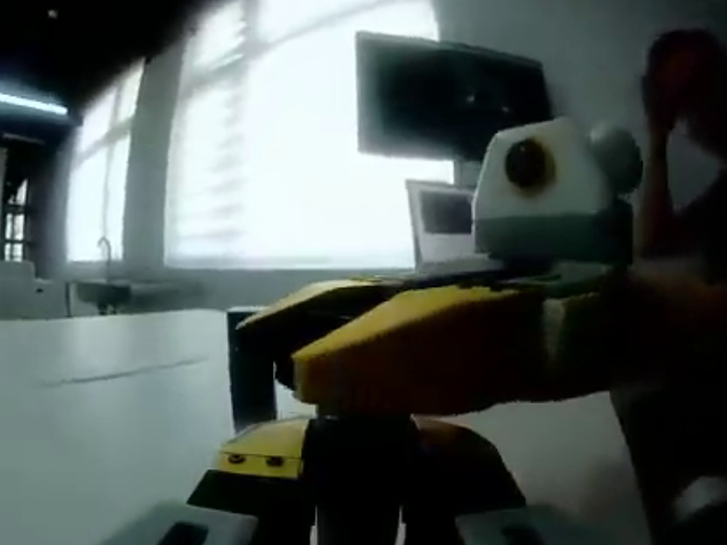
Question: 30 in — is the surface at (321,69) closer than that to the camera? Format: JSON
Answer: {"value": false}

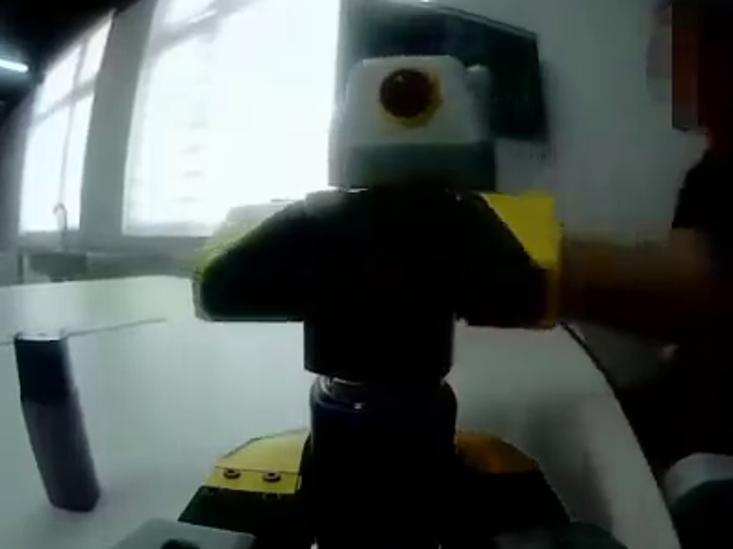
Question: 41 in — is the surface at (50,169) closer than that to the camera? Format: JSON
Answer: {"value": false}

